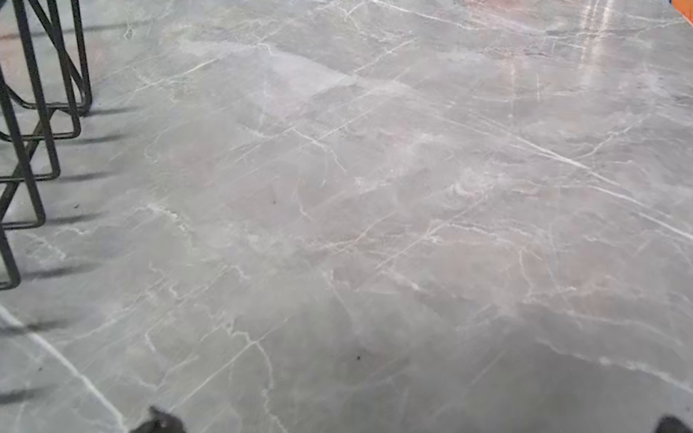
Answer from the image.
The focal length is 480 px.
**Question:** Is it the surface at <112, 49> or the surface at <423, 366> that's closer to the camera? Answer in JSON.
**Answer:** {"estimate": "surface at <423, 366>"}

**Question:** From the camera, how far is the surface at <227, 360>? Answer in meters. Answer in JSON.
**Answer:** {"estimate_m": 0.196}

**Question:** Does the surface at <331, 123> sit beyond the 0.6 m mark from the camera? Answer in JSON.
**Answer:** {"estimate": false}

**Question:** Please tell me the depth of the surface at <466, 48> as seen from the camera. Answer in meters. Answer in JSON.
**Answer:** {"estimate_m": 0.290}

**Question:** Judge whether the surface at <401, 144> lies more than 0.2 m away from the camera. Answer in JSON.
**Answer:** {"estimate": true}

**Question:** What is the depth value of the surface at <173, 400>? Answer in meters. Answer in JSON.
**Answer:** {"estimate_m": 0.190}

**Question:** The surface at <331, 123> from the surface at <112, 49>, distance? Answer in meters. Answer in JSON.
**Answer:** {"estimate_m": 0.168}

